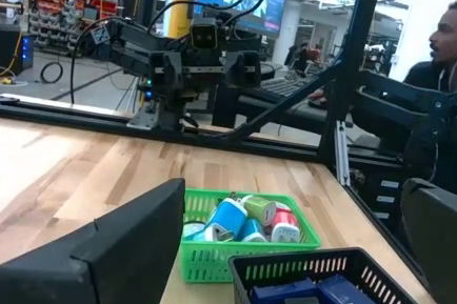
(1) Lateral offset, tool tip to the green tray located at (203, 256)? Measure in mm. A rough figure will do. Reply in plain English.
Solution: Looks like 69 millimeters to the left.
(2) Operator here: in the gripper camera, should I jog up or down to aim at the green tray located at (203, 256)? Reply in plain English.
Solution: Down, as the camera sees it.
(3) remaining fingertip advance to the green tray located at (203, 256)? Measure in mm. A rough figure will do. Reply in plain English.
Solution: 171 millimeters forward.
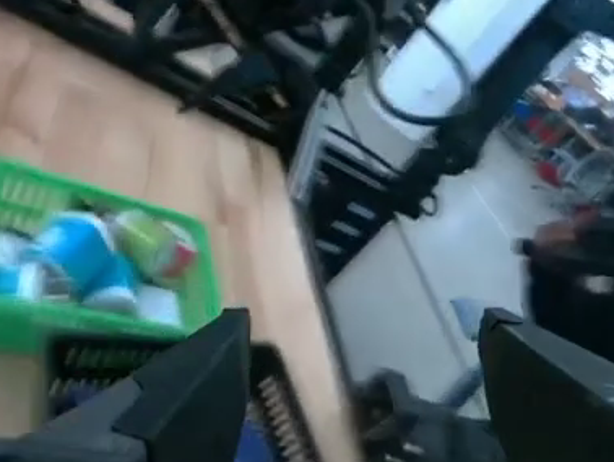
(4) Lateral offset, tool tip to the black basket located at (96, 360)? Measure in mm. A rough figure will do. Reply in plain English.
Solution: Looks like 131 millimeters to the left.
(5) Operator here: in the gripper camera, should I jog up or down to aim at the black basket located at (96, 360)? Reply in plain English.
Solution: Down, as the camera sees it.
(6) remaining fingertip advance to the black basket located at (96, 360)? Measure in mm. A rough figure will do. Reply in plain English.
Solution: 146 millimeters forward.
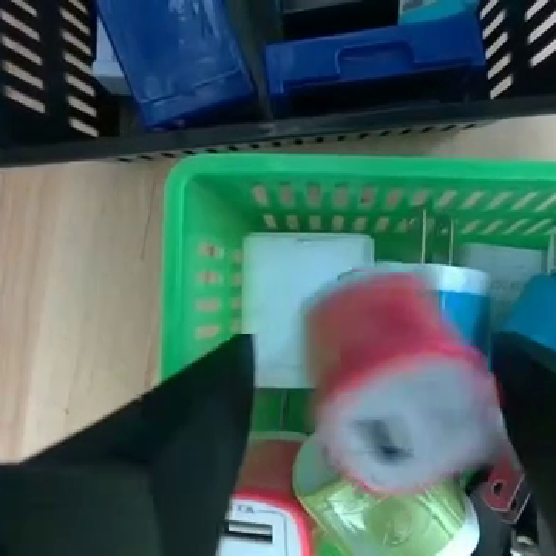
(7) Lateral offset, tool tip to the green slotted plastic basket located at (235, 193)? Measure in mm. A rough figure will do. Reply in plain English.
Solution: Looks like 37 millimeters to the left.
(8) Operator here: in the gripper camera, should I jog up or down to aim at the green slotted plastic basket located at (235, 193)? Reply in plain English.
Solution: Up, as the camera sees it.
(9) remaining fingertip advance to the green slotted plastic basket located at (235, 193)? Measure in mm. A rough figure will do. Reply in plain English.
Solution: 35 millimeters forward.
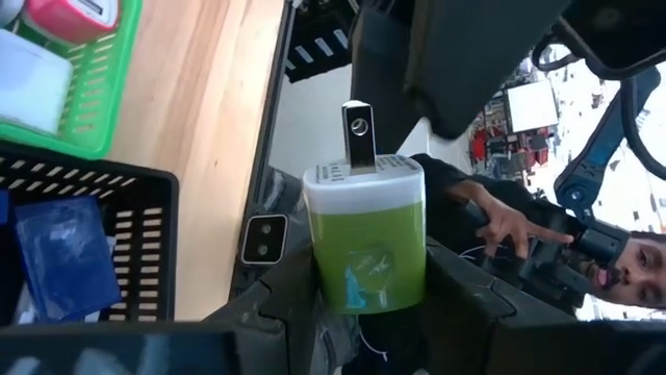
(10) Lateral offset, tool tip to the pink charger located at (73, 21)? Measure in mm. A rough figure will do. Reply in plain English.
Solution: Looks like 147 millimeters to the left.
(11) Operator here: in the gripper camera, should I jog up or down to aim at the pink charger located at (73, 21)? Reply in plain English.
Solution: Up, as the camera sees it.
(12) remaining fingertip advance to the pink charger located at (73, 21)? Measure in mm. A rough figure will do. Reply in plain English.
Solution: 96 millimeters forward.
